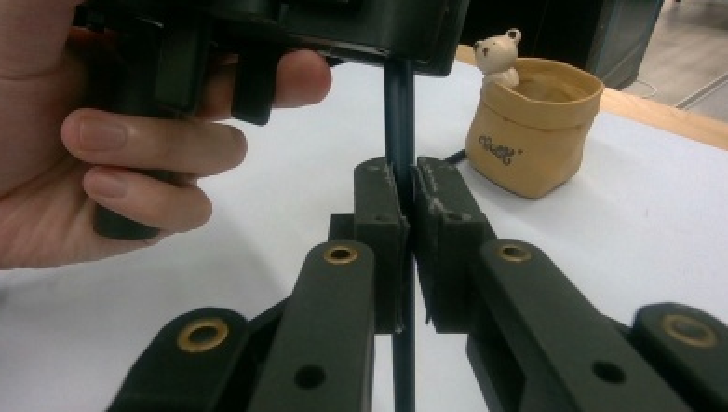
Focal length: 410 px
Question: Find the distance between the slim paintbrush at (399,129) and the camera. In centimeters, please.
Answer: The camera is 9.5 cm from the slim paintbrush at (399,129).

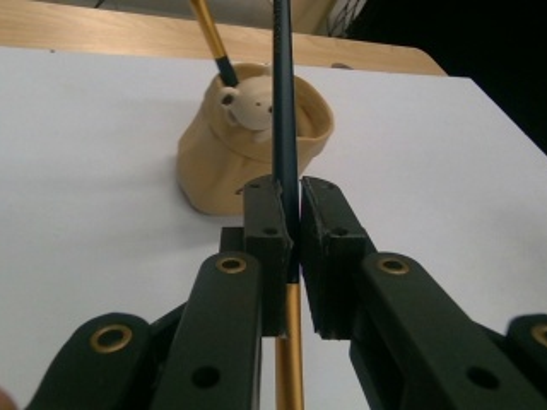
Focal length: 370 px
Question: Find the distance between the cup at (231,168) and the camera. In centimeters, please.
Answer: The camera is 20.9 cm from the cup at (231,168).

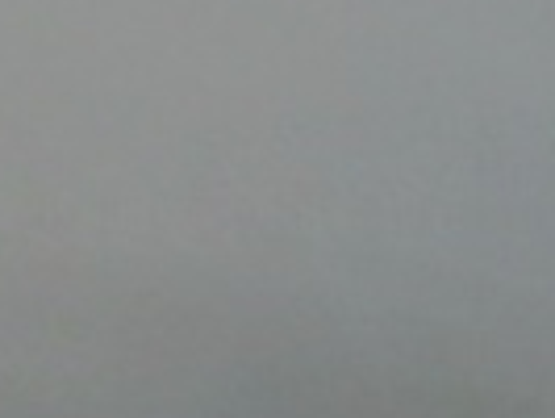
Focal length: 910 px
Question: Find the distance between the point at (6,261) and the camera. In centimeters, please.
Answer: The camera is 18.5 cm from the point at (6,261).

